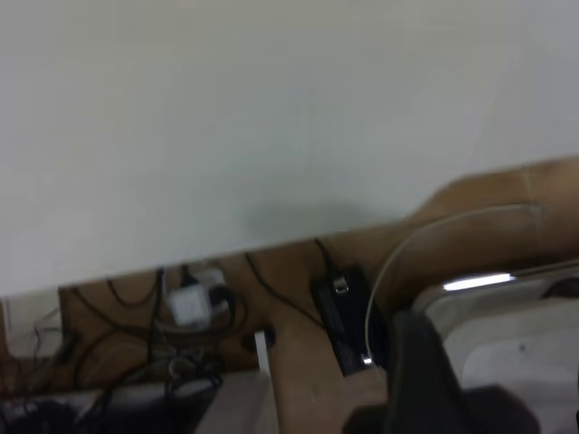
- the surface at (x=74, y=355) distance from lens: 1.002 meters
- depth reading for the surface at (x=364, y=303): 0.856 meters
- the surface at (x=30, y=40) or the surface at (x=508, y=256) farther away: the surface at (x=508, y=256)
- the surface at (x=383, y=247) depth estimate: 0.893 meters
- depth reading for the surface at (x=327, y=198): 0.464 meters
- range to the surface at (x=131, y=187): 0.475 meters
